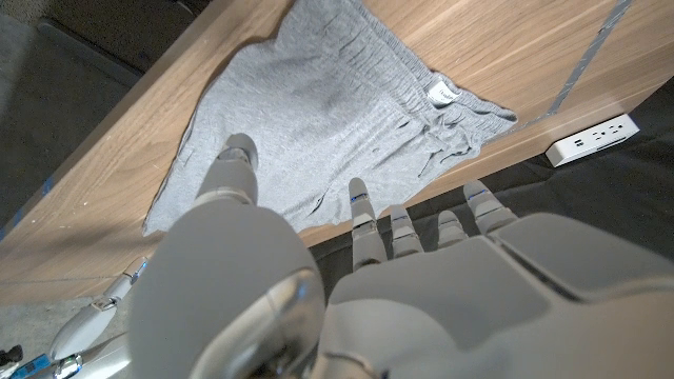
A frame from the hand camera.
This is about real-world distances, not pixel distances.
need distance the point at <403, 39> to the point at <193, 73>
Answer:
18.9 centimeters
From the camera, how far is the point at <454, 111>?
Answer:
32.9 centimeters
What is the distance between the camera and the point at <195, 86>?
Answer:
20.7 centimeters
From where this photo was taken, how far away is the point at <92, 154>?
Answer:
24.2 centimeters
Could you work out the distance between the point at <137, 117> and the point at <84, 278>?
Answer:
60.5 centimeters
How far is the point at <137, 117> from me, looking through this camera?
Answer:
21.8 centimeters
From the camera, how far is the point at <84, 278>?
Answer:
56.8 centimeters
